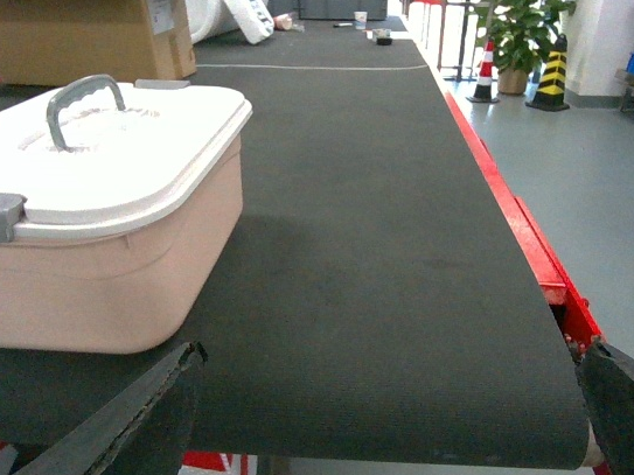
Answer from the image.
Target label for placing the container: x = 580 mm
- How far away does the point at (301, 369) sit from the point where this was shot? (Unit: centimeters) Use a full sentence.
- From the lens, the point at (301, 369) is about 40.1 cm away.
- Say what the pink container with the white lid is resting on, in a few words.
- On the black tabletop.
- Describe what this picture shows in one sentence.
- A pink container with a white lid and grey handle sits on a long black table, with a cardboard box behind it and a potted plant and striped cones on the grey floor beyond.
- What's the camera depth reading for the box near (104, 276)? (Unit: centimeters) Use a full sentence.
- The depth of the box near (104, 276) is 34.6 cm.
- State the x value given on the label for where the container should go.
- The label gives an x value of 580 mm.
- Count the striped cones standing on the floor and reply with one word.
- Two
